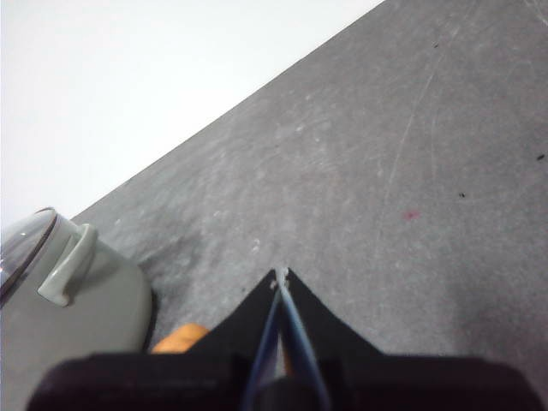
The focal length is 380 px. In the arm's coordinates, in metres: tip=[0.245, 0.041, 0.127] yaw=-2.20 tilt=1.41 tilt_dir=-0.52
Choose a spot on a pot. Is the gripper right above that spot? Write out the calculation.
Pot: pixel (69, 308)
Going straight down, the gripper lands: below the picture
Error right in the picture ≈ -0.217 m
Error up in the picture ≈ 0.115 m
Picture right, in the arm's axes = (cos(yaw), sin(yaw)) = (cos(-2.20), sin(-2.20)) = (-0.589, -0.808)
Picture up, in the arm's axes = (-sin(yaw), cos(yaw)) = (0.808, -0.589)
Move = error right × picture right + error up × picture up = -0.217 × (-0.589, -0.808) + 0.115 × (0.808, -0.589) = (0.221, 0.108) m
Goal = tip + move = (0.245, 0.041) + (0.221, 0.108) = (0.466, 0.149) m
Distance to move = √(0.221² + 0.108²) = 0.246 m
Lined up (within 0.02 m)? 0.246 ≥ 0.02, so no
